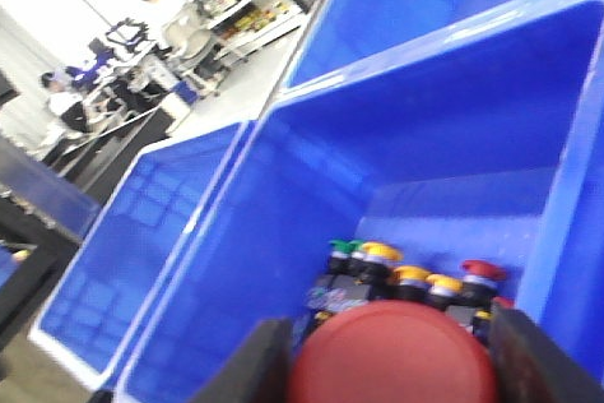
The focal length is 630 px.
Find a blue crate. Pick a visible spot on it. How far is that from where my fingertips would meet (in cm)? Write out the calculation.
Where the fingertips would meet: at (395, 361), depth ≈ 11.7 cm
Blue crate: at (87, 325), depth ≈ 95.6 cm
Ahead = object depth - fingertip depth = 95.6 - 11.7 = 83.9 cm
Right of the fingertips ≈ -44.5 cm
Down from the fingertips ≈ 17.4 cm
Distance = √(ahead² + right² + down²) = √(83.9² + (-44.5)² + 17.4²) = 96.6 cm
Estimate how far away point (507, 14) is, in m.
0.408
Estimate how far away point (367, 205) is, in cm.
71.9
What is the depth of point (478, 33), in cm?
42.3
